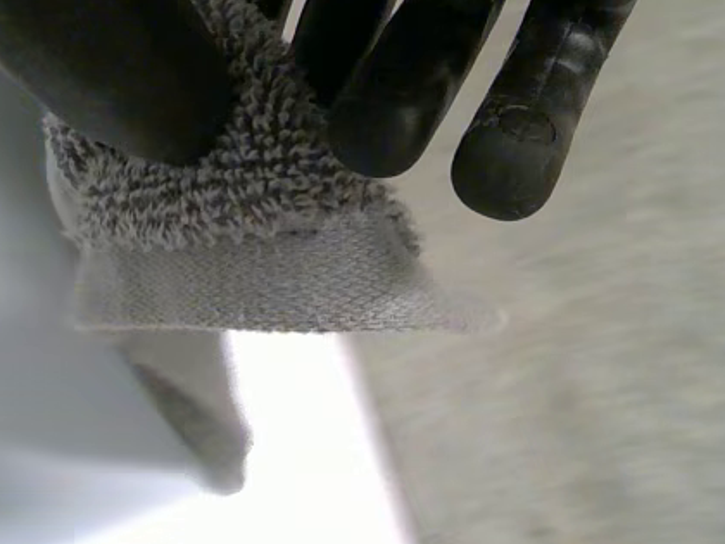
The camera sees the spot at pixel (641, 273) at a depth of 53.8 cm.
The distance from the camera to the spot at pixel (586, 391) comes out to 54.8 cm.
The estimated depth of the spot at pixel (648, 342) from the camera is 53.4 cm.
The distance from the camera to the spot at pixel (693, 417) comes out to 52.1 cm.
